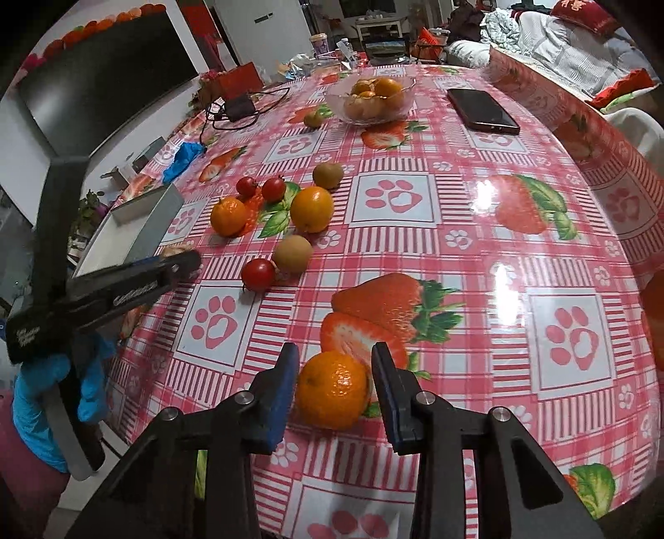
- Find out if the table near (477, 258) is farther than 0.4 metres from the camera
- no
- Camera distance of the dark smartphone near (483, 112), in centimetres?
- The depth is 24.1 centimetres.
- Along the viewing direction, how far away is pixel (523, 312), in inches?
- Maybe 4.9 inches.
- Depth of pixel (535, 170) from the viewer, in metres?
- That's 0.181 metres.
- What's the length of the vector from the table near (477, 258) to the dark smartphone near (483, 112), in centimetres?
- Best guess: 24.9 centimetres.
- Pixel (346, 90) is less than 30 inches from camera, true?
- yes
